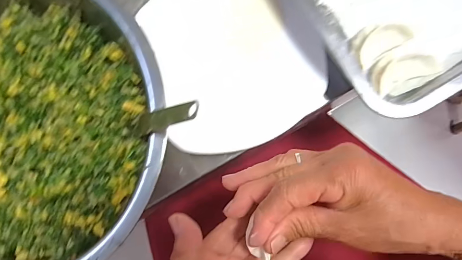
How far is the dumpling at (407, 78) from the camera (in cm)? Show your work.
Edges: (376, 89), (439, 63)
Physical size ≈ 6.4 cm
Apparent size = √((439 − 376)² + (89 − 63)²) = 68 px
Focal length ≈ 330 px
Depth = focal length × physical size ÷ apparent size = 330 × 6.4 ÷ 68 = 31.1 cm
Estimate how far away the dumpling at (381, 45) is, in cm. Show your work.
Edges: (358, 61), (408, 27)
Physical size ≈ 5.7 cm
Apparent size = √((408 − 358)² + (61 − 27)²) = 60 px
Depth = focal length × physical size ÷ apparent size = 330 × 5.7 ÷ 60 = 31.4 cm
